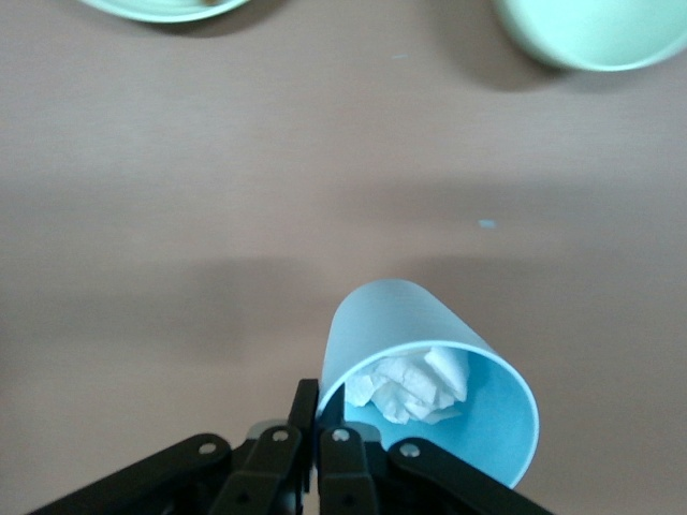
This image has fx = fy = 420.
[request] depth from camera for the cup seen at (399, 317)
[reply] Along the camera's viewing axis, the cup seen at (399, 317) is 6.0 inches out.
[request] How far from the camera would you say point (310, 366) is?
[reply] In this image, the depth of point (310, 366) is roughly 13.1 inches.
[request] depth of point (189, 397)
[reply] The distance between the lens and point (189, 397) is 13.1 inches.
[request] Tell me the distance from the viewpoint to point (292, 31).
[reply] The depth of point (292, 31) is 10.8 inches.
